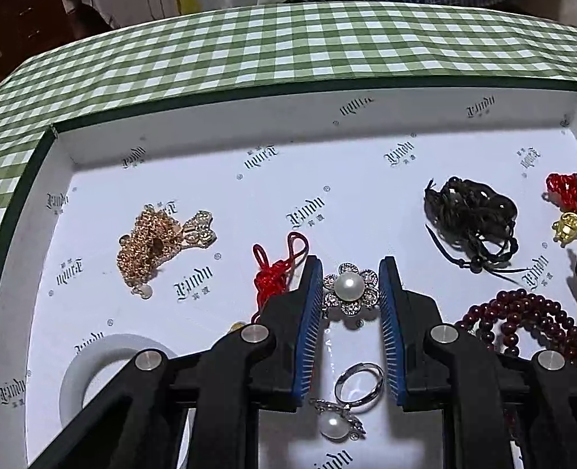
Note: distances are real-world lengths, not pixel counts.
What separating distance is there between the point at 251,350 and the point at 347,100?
0.429 ft

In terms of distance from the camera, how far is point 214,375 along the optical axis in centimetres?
7.1

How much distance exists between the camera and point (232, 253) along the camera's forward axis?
0.496 ft

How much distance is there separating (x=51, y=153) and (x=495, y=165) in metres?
0.250

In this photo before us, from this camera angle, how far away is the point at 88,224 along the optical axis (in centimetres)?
16.7

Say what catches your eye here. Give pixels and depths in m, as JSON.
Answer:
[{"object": "green-rimmed tray", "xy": [318, 88], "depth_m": 0.157}, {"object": "pearl flower brooch", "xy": [350, 290], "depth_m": 0.128}, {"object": "pearl pendant", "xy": [336, 426], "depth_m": 0.100}]

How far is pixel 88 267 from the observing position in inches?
6.07

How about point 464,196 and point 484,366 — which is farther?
point 464,196

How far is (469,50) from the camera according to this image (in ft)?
0.830

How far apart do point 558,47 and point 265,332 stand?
40.9cm

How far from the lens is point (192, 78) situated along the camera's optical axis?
10.15 inches

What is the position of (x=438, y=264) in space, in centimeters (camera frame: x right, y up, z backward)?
(6.2, -1.4, -13.7)

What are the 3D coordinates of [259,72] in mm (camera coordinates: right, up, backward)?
(-25, 120, -243)

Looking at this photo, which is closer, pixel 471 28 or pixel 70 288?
pixel 70 288

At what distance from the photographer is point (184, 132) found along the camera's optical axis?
0.175 meters

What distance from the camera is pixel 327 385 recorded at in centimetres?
11.9

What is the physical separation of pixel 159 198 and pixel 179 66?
16.5cm

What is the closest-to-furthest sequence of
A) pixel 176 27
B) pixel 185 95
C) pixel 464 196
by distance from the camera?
pixel 464 196, pixel 185 95, pixel 176 27
